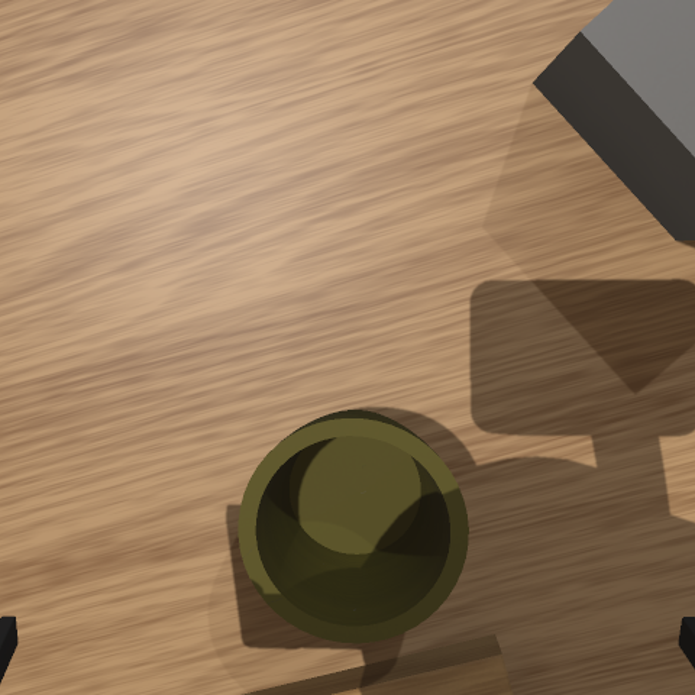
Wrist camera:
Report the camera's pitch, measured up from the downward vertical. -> Approx. 5 degrees
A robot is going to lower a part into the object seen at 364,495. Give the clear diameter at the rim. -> Approx. 41 millimetres
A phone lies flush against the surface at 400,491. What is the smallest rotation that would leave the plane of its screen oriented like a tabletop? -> Approx. 0 degrees
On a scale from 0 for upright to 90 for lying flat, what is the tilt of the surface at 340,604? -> Approx. 6 degrees
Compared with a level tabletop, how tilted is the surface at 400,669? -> Approx. 90 degrees
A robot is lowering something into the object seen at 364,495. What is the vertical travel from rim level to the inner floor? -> Approx. 36 millimetres
